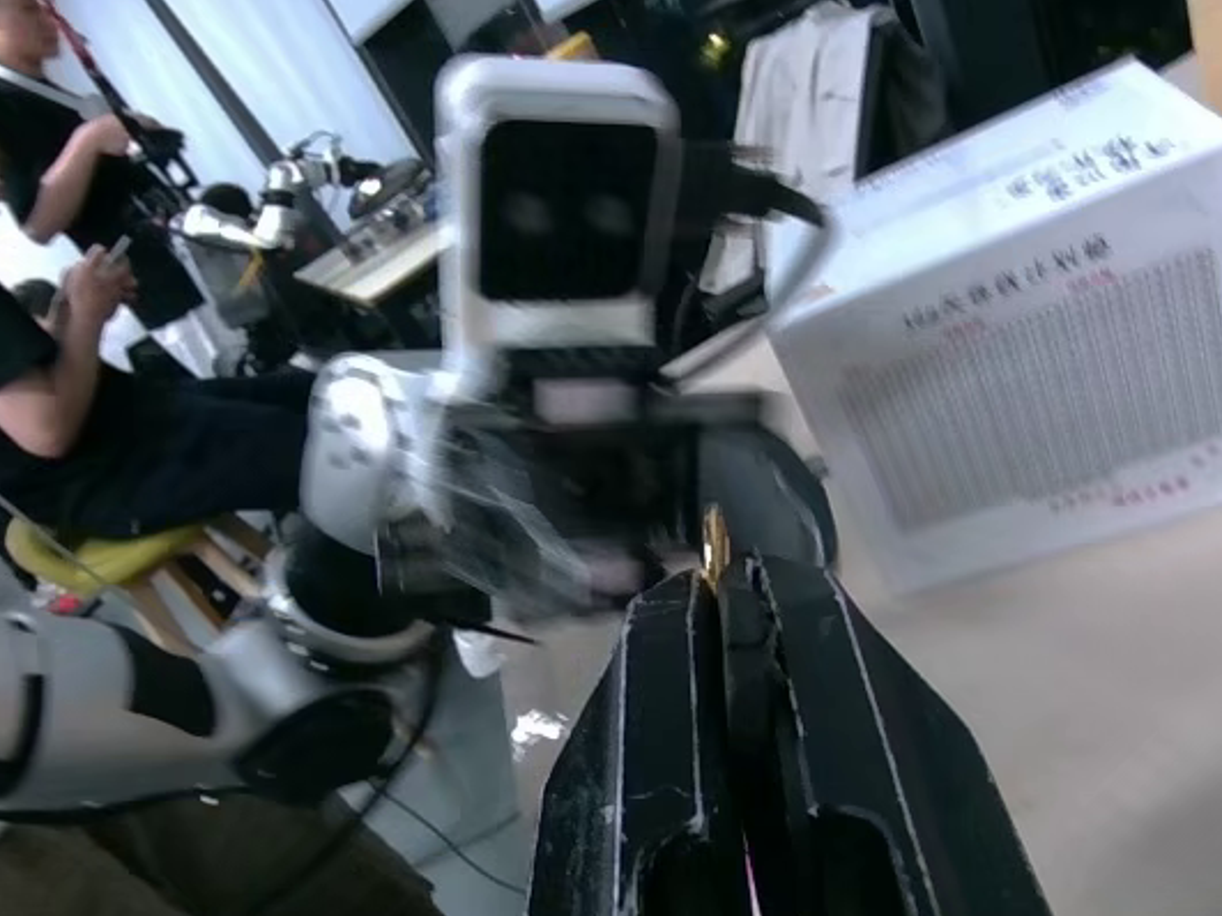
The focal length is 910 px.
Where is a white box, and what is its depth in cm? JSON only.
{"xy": [1025, 348], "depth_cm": 32.7}
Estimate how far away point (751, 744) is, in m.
0.071
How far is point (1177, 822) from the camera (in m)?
0.278
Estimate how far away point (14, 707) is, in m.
0.293
